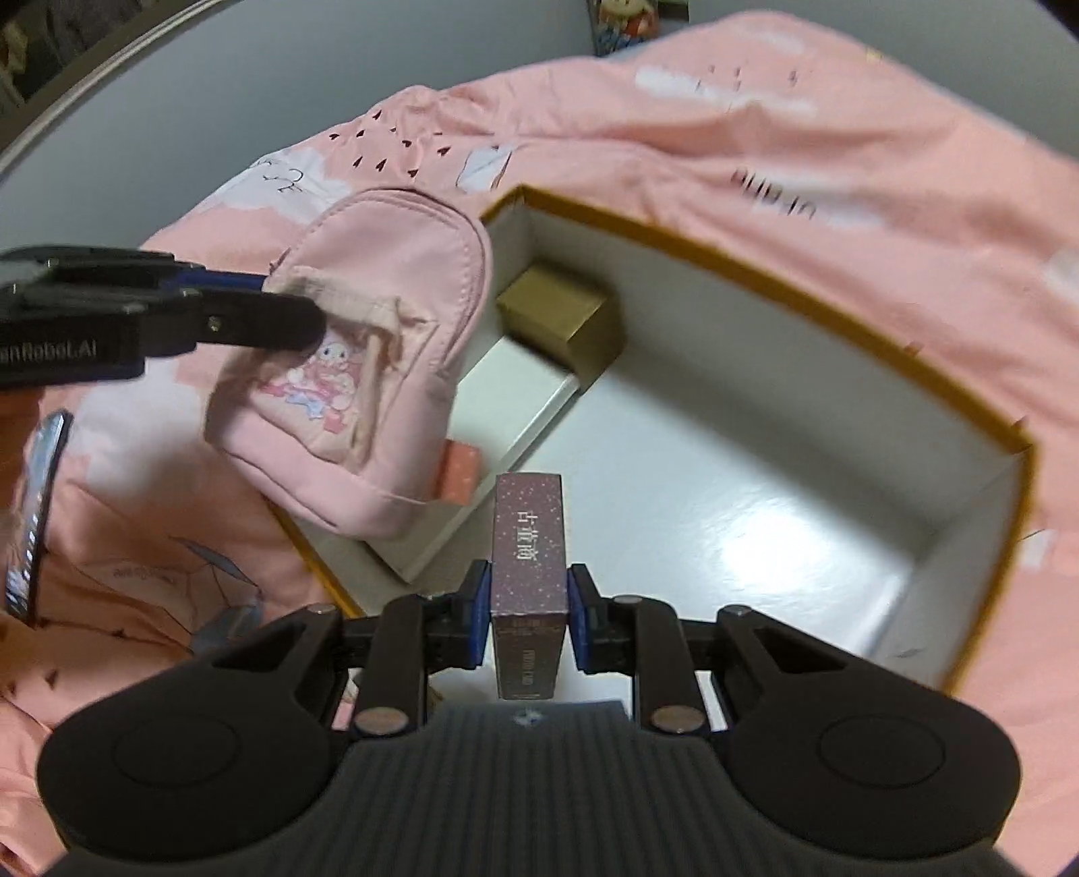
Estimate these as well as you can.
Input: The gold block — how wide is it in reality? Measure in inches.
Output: 2.0 in
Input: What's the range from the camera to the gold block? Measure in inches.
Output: 11.1 in
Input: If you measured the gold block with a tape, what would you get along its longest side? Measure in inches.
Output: 3.1 in
